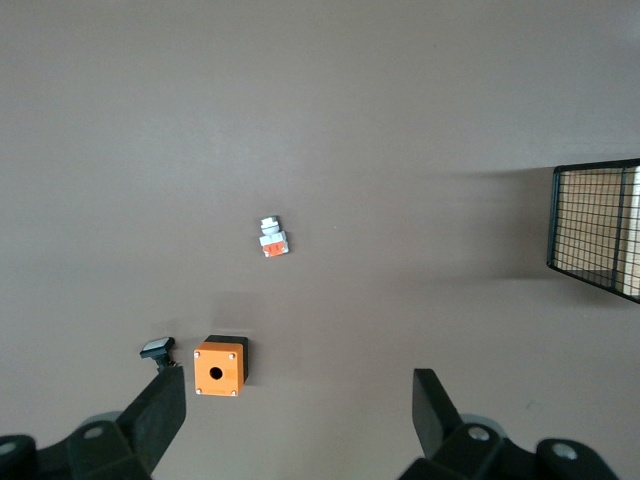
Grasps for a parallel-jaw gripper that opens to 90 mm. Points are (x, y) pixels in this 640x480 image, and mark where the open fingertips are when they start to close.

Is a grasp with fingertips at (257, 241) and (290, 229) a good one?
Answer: Yes

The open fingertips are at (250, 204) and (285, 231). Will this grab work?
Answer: No

